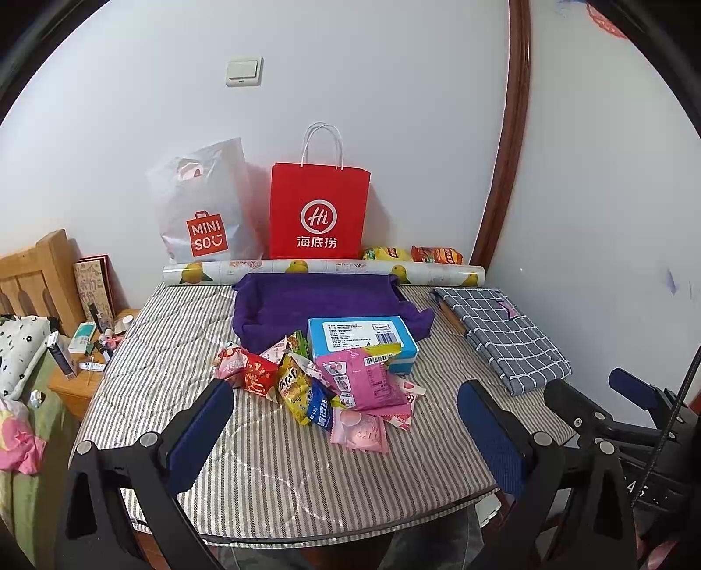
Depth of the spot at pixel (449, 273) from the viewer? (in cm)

70.4 cm

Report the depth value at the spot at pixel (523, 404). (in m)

0.373 m

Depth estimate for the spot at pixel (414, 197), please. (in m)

0.735 m

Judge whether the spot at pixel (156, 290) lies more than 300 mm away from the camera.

yep

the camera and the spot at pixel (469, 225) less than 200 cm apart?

yep

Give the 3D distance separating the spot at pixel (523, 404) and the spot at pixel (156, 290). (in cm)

81.7 cm

